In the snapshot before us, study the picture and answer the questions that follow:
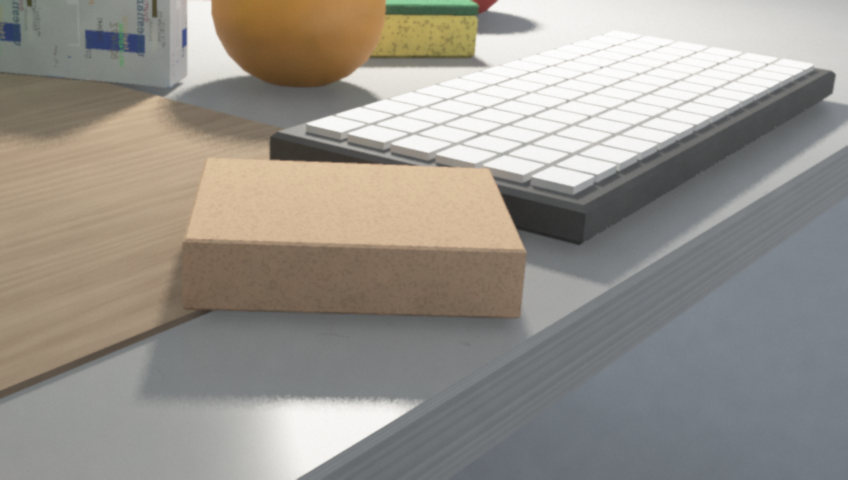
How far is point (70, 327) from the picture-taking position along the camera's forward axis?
0.34 meters

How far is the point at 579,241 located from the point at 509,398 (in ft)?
0.29

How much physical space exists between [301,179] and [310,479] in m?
0.14

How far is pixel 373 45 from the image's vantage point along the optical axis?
60.4 centimetres

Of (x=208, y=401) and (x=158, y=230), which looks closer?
(x=208, y=401)

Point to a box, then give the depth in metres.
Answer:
(351, 241), 0.351 metres

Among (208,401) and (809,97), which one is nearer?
(208,401)

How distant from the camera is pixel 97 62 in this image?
588mm

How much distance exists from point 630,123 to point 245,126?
15.9cm

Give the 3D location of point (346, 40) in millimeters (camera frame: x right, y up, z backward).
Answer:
(-35, 91, -585)

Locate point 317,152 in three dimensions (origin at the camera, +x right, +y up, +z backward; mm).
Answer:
(-39, 32, -469)

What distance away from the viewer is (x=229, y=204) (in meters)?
0.37

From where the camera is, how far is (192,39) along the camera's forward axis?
70.8cm

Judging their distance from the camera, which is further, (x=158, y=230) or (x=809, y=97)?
(x=809, y=97)

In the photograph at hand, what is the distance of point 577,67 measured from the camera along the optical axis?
2.001 ft

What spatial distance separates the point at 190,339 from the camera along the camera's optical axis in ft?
1.11

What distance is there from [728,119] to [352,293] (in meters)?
0.25

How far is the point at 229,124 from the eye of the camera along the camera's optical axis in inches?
21.15
